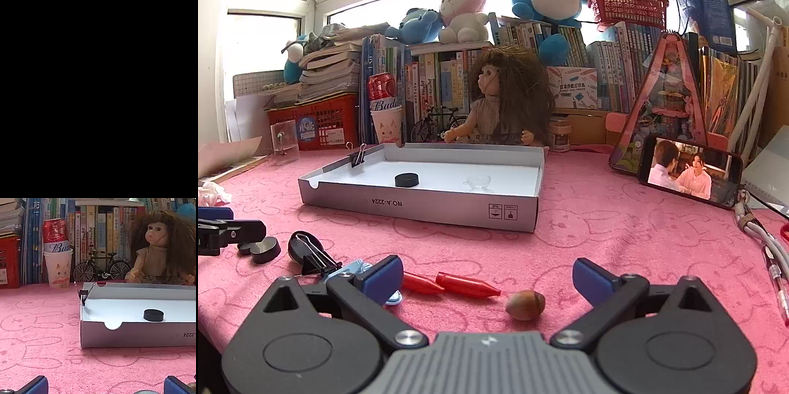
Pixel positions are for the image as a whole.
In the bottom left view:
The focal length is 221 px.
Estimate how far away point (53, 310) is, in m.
0.401
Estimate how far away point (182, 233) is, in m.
0.505
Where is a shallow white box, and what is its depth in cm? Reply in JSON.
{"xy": [174, 335], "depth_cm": 27.1}
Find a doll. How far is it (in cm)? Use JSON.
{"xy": [164, 248], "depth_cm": 54.6}
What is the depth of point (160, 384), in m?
0.209
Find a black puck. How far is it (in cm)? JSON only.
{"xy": [153, 315], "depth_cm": 35.5}
